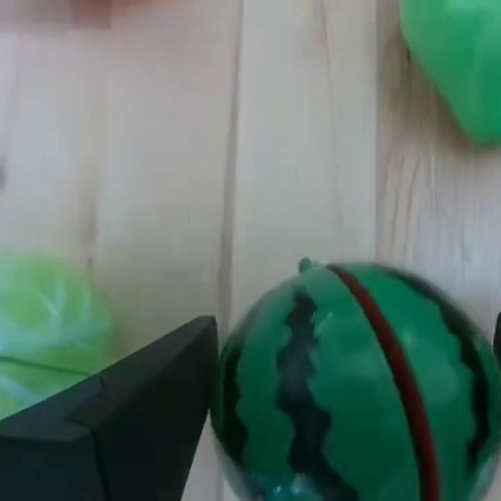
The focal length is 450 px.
Compute the depth of the striped watermelon in camera coordinates.
=> about 76 millimetres
If I wanted my jaws lined up with the striped watermelon, how far would I slide sideways?
=> left 4 millimetres
